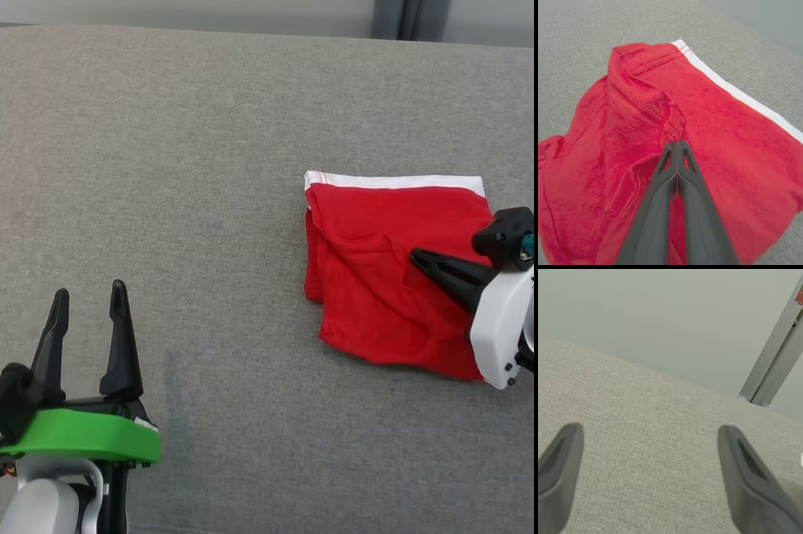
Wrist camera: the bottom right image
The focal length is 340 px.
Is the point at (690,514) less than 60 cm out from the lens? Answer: yes
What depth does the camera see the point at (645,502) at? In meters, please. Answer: 0.238 m
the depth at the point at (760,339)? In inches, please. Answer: 28.1 in
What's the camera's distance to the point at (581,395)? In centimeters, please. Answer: 32.4 cm
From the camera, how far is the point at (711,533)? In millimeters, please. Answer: 235 mm
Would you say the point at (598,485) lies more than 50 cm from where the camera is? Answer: no
